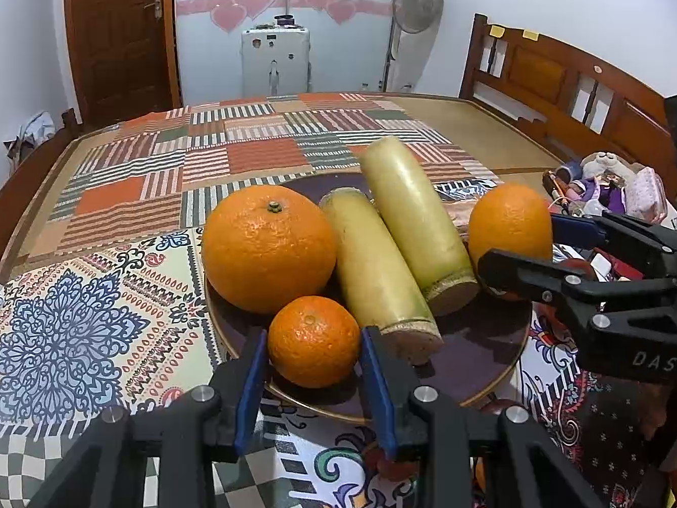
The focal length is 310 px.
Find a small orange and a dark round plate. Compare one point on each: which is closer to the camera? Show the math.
Small orange: at (314, 340), depth ~ 11.0 cm
Dark round plate: at (481, 360), depth ~ 13.2 cm
Compare the depths: 11.0 < 13.2
Closer to the camera: small orange
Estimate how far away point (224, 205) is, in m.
0.14
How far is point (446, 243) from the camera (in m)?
0.15
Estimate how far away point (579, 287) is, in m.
0.09
